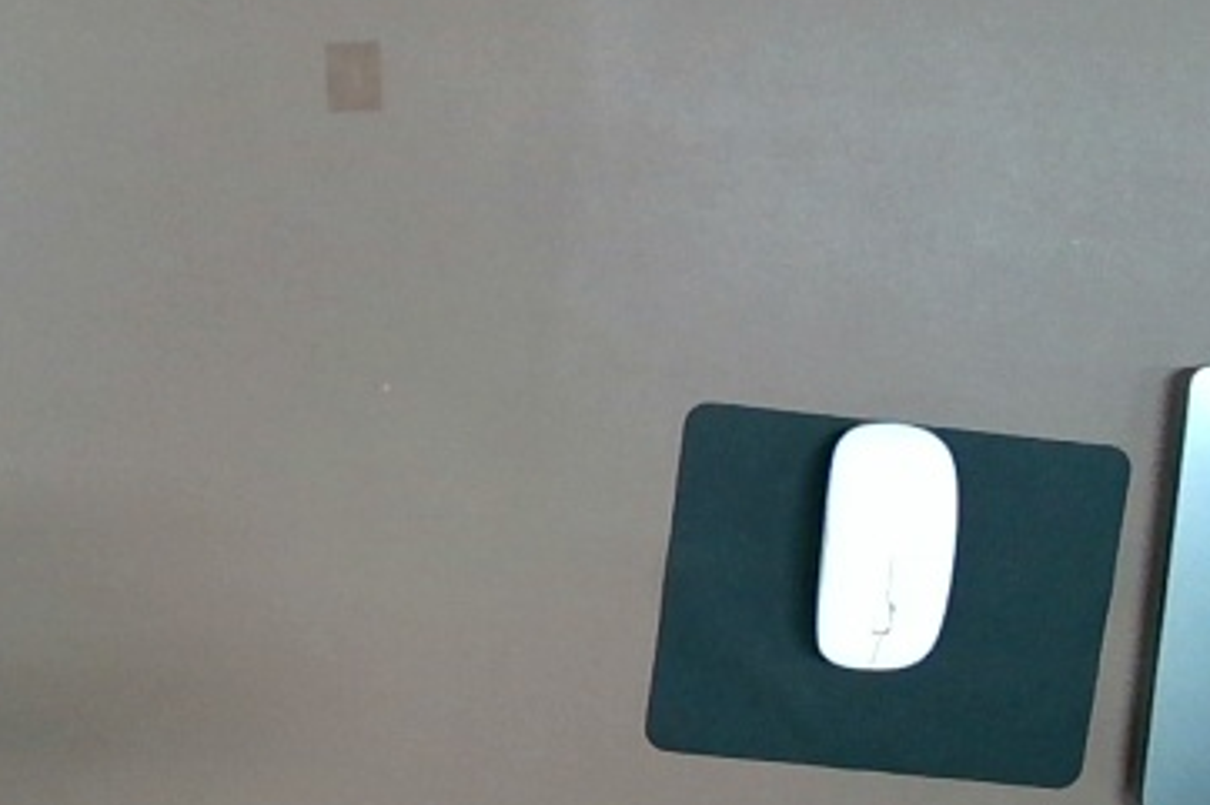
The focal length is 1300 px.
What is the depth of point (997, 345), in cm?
58.3
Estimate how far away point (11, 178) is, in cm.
56.9
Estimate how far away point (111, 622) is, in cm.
59.1
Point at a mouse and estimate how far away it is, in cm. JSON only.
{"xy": [887, 546], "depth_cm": 57.1}
